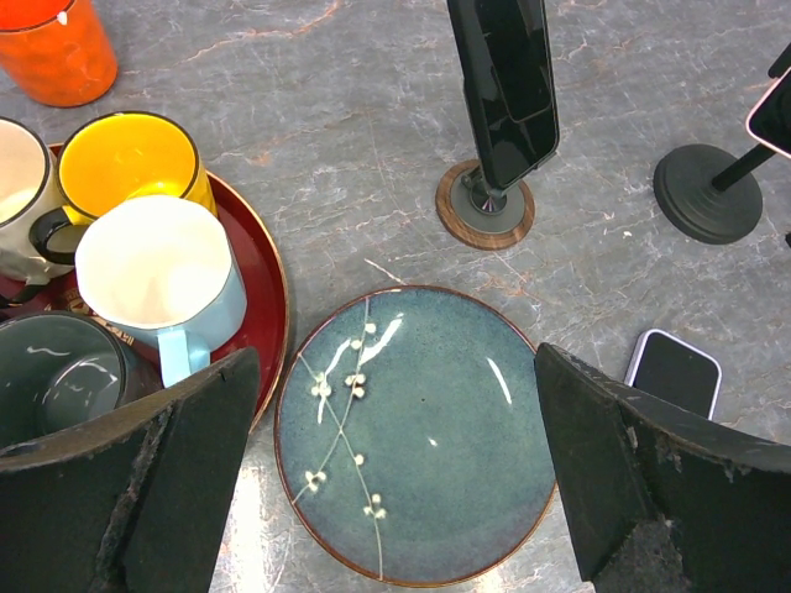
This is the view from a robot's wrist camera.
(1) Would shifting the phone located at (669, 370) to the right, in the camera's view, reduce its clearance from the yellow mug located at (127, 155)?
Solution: no
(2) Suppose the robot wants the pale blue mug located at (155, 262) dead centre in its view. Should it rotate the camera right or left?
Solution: left
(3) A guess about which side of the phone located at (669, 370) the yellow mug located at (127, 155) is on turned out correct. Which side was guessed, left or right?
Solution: left
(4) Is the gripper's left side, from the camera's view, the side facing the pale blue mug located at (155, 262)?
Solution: yes
